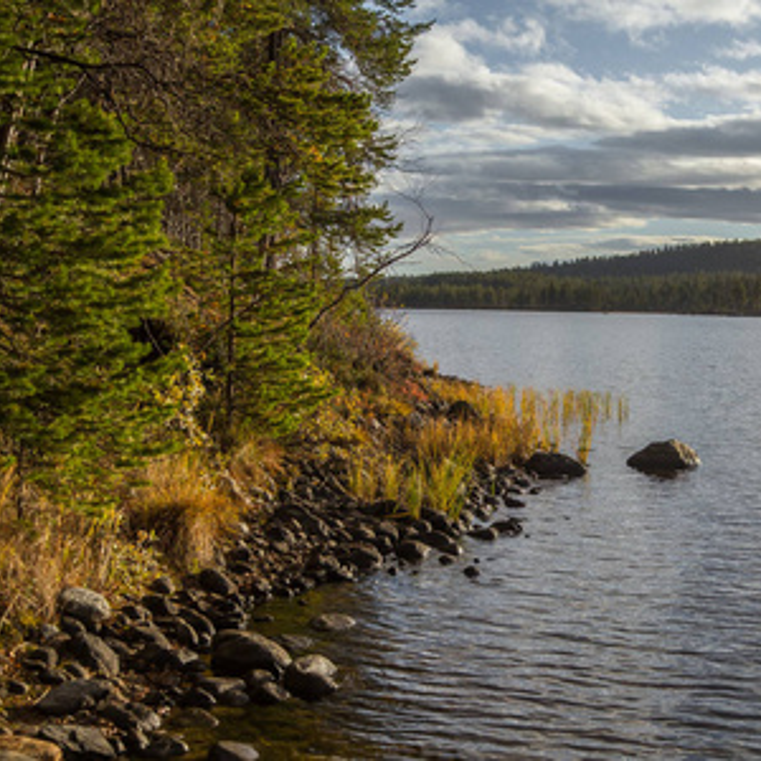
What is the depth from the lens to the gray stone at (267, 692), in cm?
911.7
